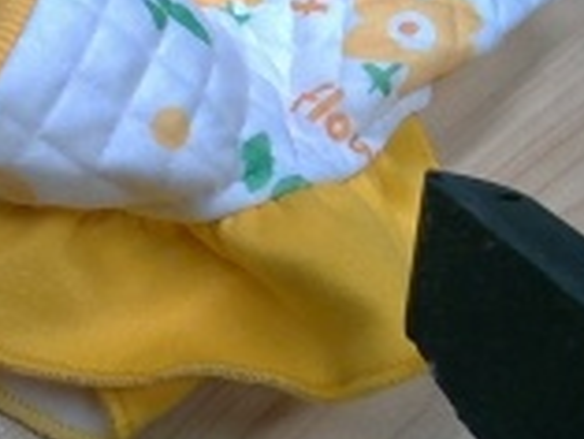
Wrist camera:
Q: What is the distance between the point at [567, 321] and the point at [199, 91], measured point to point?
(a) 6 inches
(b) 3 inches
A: (b) 3 inches
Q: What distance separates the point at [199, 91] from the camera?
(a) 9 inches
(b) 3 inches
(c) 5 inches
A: (c) 5 inches
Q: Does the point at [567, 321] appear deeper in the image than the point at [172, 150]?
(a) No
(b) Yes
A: (a) No
